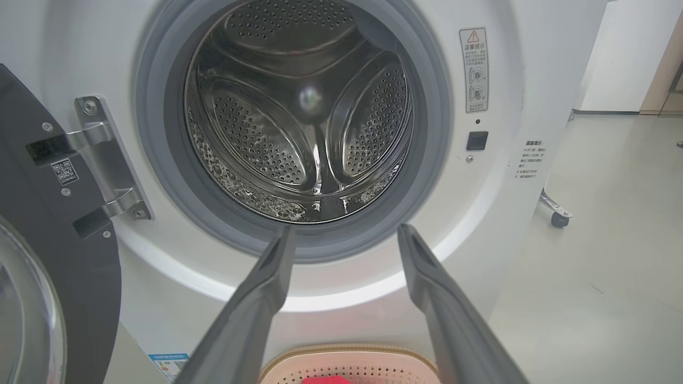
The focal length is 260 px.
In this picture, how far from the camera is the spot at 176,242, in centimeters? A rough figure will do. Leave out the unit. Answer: 35
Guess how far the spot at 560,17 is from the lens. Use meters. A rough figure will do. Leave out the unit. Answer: 0.23
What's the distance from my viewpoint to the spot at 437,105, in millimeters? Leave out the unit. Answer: 276
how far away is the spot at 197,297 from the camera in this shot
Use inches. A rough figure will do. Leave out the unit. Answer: 15
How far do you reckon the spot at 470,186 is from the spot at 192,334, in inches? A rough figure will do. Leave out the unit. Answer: 19
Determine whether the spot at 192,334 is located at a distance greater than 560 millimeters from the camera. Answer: No
